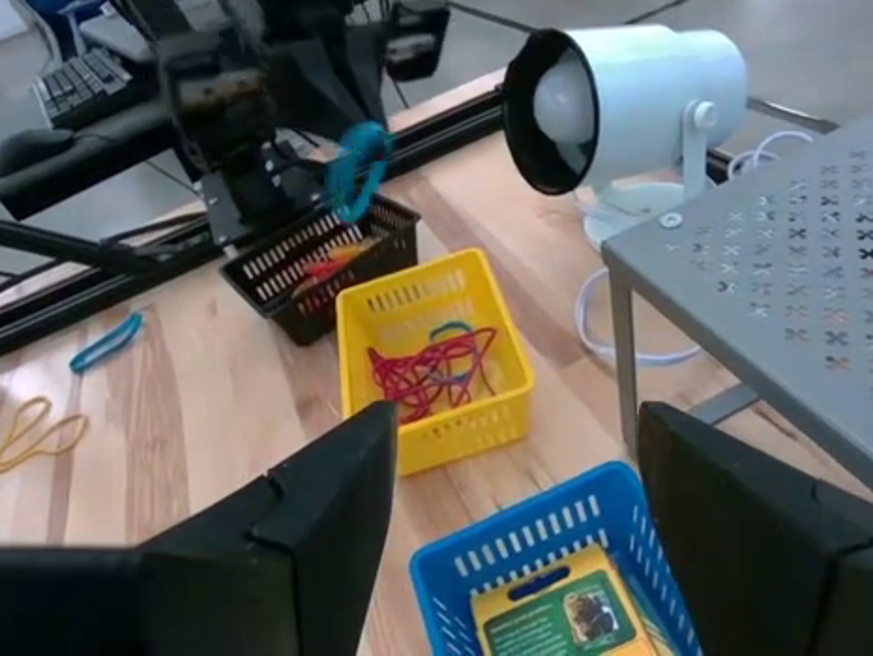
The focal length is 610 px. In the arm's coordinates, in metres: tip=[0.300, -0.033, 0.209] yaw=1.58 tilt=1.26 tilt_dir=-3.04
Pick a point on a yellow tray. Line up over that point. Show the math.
Yellow tray: at (394, 308)
Spot straight below the gripper: (573, 609)
Gap right in the image: about -0.112 m
Gap up in the image: about 0.296 m
Image right, in the arm's axes = (cos(yaw), sin(yaw)) = (cos(1.58), sin(1.58)) = (-0.009, 1.000)
Image up, in the arm's axes = (-sin(yaw), cos(yaw)) = (-1.000, -0.009)
Move = gap right * image right + gap up * image up = -0.112 * (-0.009, 1.000) + 0.296 * (-1.000, -0.009) = (-0.295, -0.115) m
Target = tip + move = (0.300, -0.033) + (-0.295, -0.115) = (0.005, -0.148) m
Distance to move = sqrt((-0.295)^2 + (-0.115)^2) = 0.317 m
Lined up before the move (within 0.02 m)? 0.317 >= 0.02, so no
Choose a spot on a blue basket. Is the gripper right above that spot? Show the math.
Blue basket: at (591, 512)
Spot straight below the gripper: (573, 609)
Gap right in the image: about 0.006 m
Gap up in the image: about 0.100 m
Image right, in the arm's axes = (cos(yaw), sin(yaw)) = (cos(1.58), sin(1.58)) = (-0.009, 1.000)
Image up, in the arm's axes = (-sin(yaw), cos(yaw)) = (-1.000, -0.009)
Move = gap right * image right + gap up * image up = 0.006 * (-0.009, 1.000) + 0.100 * (-1.000, -0.009) = (-0.100, 0.005) m
Target = tip + move = (0.300, -0.033) + (-0.100, 0.005) = (0.200, -0.028) m
Distance to move = sqrt((-0.100)^2 + 0.005^2) = 0.100 m
Lined up (within 0.02 m)? 0.100 >= 0.02, so no
